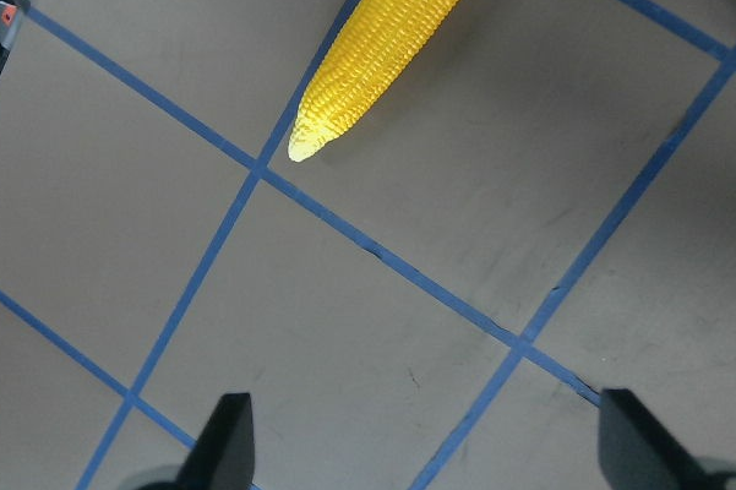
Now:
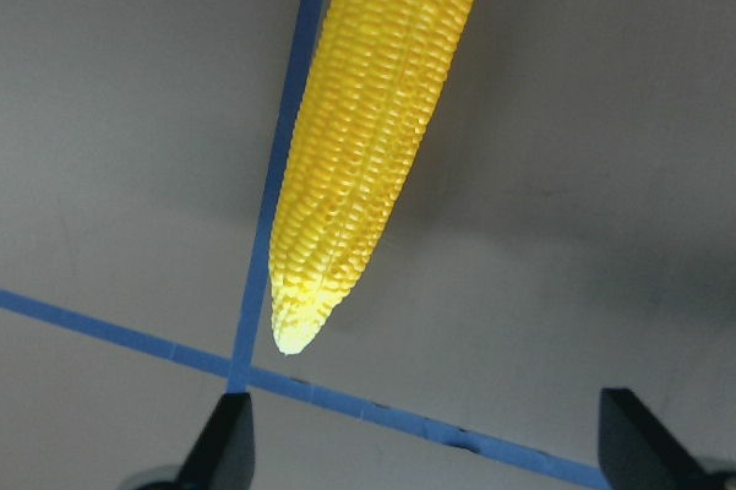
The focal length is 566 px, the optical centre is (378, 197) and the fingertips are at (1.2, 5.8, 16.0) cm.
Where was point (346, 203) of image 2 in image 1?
[353, 82]
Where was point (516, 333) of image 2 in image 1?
[424, 196]
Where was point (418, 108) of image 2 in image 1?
[409, 44]
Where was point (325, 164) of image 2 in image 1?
[349, 56]
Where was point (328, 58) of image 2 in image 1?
out of view
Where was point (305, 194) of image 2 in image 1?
[333, 69]
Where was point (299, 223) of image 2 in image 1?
[324, 84]
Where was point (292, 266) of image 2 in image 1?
[312, 107]
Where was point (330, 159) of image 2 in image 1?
[352, 55]
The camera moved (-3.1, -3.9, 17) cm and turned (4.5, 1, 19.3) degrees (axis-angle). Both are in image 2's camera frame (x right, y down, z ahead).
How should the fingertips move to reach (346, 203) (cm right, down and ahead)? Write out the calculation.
Same point in image 1: (353, 82)
Lens distortion: small
Without the rotation = (353, 82) rotated by (-4.5, -1, -19.3) degrees = (315, 143)
Shift in y = 143 - 203 = -60 px
Pixels from centre = 143 - 197 = -54 px
Depth = (focal length × move down - pixels from centre × move ahead) / shift = (566 × (-3.9) - (-54) × 17) / (-60) = (-2207.4 - (-918)) / (-60) = -1289.4 / (-60) = 21.5 cm
Right of the camera = (x - centre x) × depth / focal length = (346 - 378) × 21.5 / 566 = -1.2 cm
Down from the camera = (y - centre y) × depth / focal length = (203 - 197) × 21.5 / 566 = 0.2 cm
Offset = (right, down, depth) - fingertips = (-1.2, 0.2, 21.5) - (1.2, 5.8, 16.0) = (-2.4, -5.6, 5.5) cm
Is that point where the fingertips would close? no
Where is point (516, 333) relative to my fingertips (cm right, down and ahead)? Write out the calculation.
Same point in image 1: (424, 196)
Lens distortion: small
Without the rotation = (424, 196) rotated by (-4.5, -1, -19.3) degrees = (419, 226)
Shift in y = 226 - 333 = -107 px
Pixels from centre = 226 - 197 = 29 px
Depth = (focal length × move down - pixels from centre × move ahead) / shift = (566 × (-3.9) - 29 × 17) / (-107) = (-2207.4 - 493) / (-107) = -2700.4 / (-107) = 25.2 cm
Right of the camera = (x - centre x) × depth / focal length = (516 - 378) × 25.2 / 566 = 6.1 cm
Down from the camera = (y - centre y) × depth / focal length = (333 - 197) × 25.2 / 566 = 6.1 cm
Offset = (right, down, depth) - fingertips = (6.1, 6.1, 25.2) - (1.2, 5.8, 16.0) = (4.9, 0.3, 9.2) cm
Is that point where the fingertips would close? no
